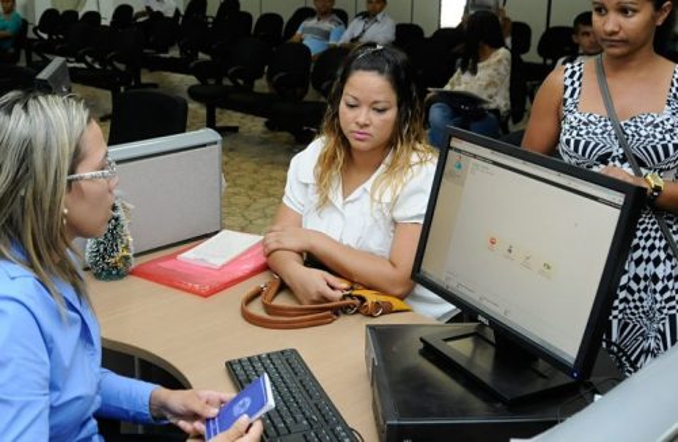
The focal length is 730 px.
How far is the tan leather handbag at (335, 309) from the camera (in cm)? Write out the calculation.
Edges: (251, 290), (410, 310)
True size: about 37.3 cm
Size in the image = sqrt((410 - 251)^2 + (310 - 290)^2) = 160 px
Depth = focal length * true size / size in the image = 730 * 37.3 / 160 = 170.2 cm
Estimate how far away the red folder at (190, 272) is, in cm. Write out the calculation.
Edges: (130, 274), (266, 261)
True size: about 36.1 cm
Size in the image = sqrt((266 - 130)^2 + (274 - 261)^2) = 137 px
Depth = focal length * true size / size in the image = 730 * 36.1 / 137 = 192.4 cm
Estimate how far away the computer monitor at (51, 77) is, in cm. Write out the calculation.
Edges: (56, 56), (56, 92)
True size: about 13.0 cm
Size in the image = 92 - 56 = 36 px
Depth = focal length * true size / size in the image = 730 * 13.0 / 36 = 263.6 cm
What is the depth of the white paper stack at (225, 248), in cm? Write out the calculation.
Edges: (178, 257), (262, 237)
True size: about 24.8 cm
Size in the image = sqrt((262 - 178)^2 + (257 - 237)^2) = 86 px
Depth = focal length * true size / size in the image = 730 * 24.8 / 86 = 210.5 cm
